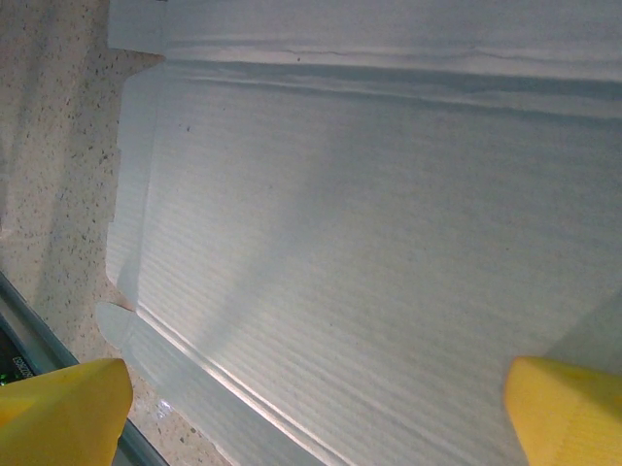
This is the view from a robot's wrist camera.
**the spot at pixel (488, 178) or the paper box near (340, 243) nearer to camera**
The spot at pixel (488, 178) is in front.

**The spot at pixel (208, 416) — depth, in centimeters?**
The spot at pixel (208, 416) sits about 17.3 cm away.

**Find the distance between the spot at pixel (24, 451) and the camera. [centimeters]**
The camera is 6.1 cm from the spot at pixel (24, 451).

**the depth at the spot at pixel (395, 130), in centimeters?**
Roughly 11.1 cm from the viewpoint.

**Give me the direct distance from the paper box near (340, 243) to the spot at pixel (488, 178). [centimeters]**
About 4.9 cm apart.

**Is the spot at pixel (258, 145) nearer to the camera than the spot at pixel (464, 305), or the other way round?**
The closer one is the spot at pixel (464, 305).

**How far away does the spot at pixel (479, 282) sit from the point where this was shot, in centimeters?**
That's 9.9 cm.

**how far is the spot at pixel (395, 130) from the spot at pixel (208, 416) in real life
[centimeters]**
Straight line: 14.8 cm.

